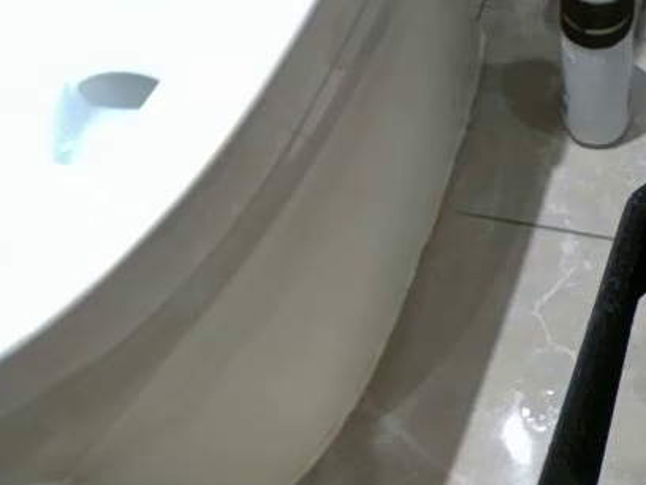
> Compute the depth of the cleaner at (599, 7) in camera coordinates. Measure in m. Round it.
0.76 metres
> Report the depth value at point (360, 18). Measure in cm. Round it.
52 centimetres
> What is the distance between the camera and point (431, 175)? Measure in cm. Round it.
88 centimetres
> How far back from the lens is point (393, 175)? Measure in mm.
800 millimetres
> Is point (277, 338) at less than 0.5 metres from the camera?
no
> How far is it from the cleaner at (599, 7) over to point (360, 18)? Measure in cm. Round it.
32 centimetres
